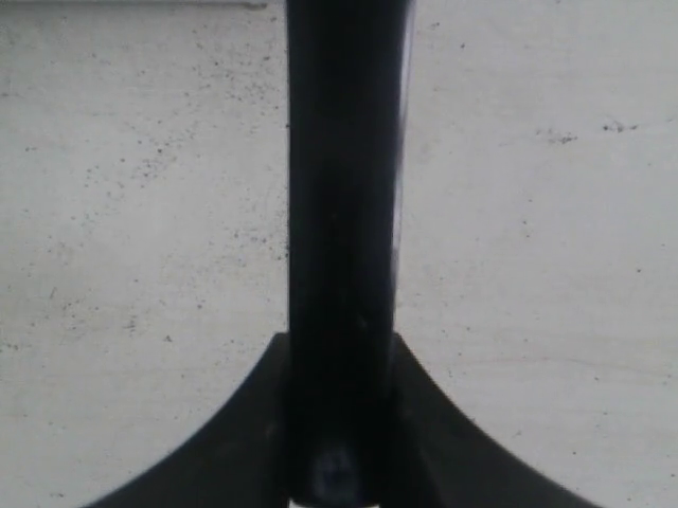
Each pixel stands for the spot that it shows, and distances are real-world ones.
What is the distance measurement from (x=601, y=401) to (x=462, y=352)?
48 millimetres

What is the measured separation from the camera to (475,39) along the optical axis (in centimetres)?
14.5

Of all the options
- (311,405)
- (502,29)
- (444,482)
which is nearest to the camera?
(444,482)

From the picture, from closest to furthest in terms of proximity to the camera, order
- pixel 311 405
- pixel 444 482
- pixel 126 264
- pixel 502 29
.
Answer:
pixel 444 482 → pixel 311 405 → pixel 502 29 → pixel 126 264

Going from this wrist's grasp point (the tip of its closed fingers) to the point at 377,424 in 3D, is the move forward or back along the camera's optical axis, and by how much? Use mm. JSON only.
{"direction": "back", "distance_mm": 38}

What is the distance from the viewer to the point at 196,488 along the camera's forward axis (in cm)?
6.2

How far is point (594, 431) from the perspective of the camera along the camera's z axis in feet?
0.57

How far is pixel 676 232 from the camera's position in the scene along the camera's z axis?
156 millimetres

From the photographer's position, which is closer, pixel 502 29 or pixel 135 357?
pixel 502 29

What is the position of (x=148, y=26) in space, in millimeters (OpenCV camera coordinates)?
(-53, -58, 148)

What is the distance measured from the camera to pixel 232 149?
0.510 feet

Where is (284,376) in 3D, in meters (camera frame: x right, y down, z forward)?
(-0.009, 0.026, 0.093)

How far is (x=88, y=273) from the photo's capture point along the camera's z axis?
0.17 meters

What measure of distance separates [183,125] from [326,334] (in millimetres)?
92

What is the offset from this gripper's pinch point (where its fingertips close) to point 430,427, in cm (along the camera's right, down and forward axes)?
(1.5, -0.3, -4.1)

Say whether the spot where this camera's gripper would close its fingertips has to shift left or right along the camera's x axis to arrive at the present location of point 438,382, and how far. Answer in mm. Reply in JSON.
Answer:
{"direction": "right", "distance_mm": 34}

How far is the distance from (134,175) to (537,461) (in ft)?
0.53

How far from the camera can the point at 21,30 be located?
0.490 ft

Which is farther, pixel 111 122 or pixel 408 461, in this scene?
pixel 111 122

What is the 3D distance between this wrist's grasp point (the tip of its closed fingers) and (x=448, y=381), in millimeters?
66

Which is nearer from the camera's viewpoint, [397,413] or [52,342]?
[397,413]

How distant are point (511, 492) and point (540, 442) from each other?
129mm

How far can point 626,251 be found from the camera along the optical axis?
0.16 meters

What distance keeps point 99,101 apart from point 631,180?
0.16 meters

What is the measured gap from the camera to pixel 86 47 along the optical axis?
150 millimetres

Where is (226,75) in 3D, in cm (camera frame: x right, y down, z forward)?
(-3.2, -4.5, 15.0)

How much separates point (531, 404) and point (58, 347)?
157 mm
